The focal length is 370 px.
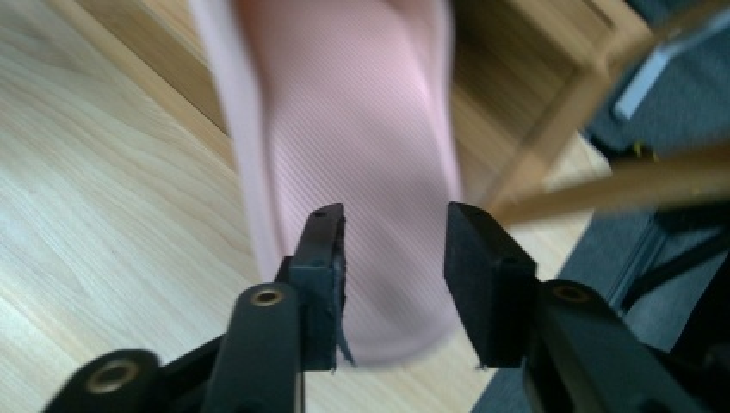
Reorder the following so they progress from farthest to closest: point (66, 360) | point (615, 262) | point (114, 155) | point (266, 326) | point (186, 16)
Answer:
point (615, 262)
point (186, 16)
point (114, 155)
point (66, 360)
point (266, 326)

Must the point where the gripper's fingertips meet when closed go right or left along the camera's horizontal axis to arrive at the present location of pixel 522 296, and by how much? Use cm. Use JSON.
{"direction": "right", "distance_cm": 2.3}

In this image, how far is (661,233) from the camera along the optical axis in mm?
1297

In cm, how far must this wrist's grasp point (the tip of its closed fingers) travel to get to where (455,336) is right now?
29.8

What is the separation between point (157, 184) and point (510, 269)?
1.104 feet

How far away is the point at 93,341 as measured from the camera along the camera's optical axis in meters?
0.300

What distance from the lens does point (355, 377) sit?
0.343 meters

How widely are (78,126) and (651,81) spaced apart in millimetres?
1573

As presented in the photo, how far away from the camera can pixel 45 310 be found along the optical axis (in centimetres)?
29.6

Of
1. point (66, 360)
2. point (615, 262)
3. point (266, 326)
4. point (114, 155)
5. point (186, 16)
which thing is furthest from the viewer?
point (615, 262)

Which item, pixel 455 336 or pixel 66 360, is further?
pixel 455 336

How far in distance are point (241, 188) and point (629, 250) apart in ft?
4.505

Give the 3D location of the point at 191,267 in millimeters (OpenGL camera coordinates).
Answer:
(-151, -53, -327)

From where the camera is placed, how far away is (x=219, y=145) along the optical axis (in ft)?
1.151

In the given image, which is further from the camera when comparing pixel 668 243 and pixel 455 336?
pixel 668 243

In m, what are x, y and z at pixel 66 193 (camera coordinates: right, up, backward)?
(-0.252, 0.012, -0.314)

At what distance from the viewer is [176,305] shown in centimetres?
31.8

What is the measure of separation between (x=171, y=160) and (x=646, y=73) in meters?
1.509

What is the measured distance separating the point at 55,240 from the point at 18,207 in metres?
0.040

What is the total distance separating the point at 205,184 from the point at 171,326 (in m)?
0.126

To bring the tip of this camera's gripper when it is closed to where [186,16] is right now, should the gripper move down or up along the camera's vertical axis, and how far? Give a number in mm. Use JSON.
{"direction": "up", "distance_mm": 196}

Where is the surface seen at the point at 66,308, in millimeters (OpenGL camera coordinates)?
(-240, -82, -299)

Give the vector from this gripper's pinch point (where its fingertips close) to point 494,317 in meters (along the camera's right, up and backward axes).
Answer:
(0.018, -0.014, 0.036)

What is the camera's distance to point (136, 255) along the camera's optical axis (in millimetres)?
318

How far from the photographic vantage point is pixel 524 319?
77 mm

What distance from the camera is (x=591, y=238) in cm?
123.5

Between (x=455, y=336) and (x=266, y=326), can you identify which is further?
(x=455, y=336)
